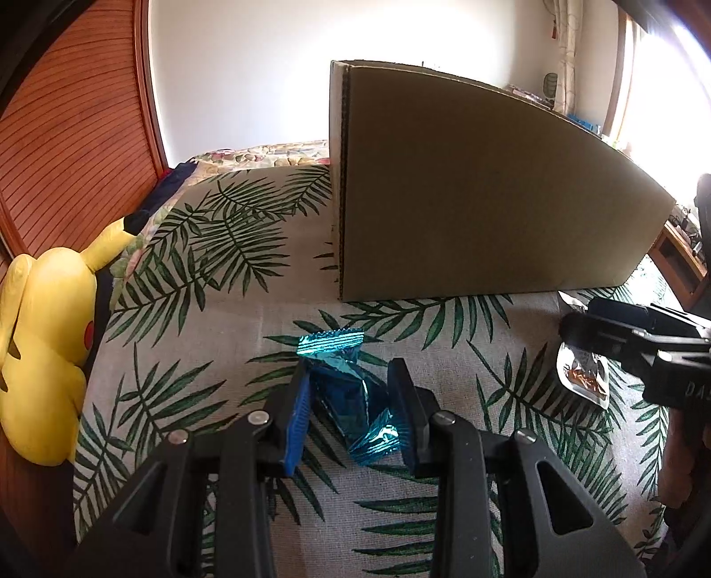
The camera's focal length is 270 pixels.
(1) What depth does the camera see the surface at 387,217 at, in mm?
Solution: About 113 mm
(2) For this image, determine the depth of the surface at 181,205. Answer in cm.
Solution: About 22.9 cm
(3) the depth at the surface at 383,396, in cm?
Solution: About 11.1 cm
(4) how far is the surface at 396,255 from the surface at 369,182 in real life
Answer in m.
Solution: About 0.043 m
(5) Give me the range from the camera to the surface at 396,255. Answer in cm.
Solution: About 13.1 cm
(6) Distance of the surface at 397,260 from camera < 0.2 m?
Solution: Yes
